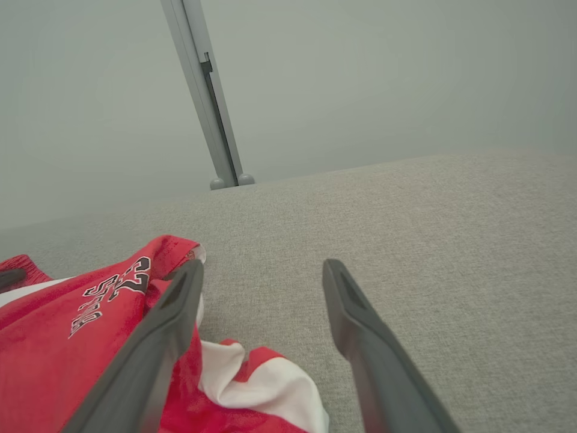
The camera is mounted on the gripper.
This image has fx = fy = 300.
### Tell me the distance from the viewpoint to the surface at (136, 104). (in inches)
Looks like 25.2 in.

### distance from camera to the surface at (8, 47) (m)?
0.557 m from the camera.

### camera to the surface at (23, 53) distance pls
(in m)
Approximately 0.566 m.

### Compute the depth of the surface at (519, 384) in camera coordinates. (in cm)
Looks like 15.7 cm.

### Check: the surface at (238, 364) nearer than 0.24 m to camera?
yes

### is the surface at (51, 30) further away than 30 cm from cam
yes

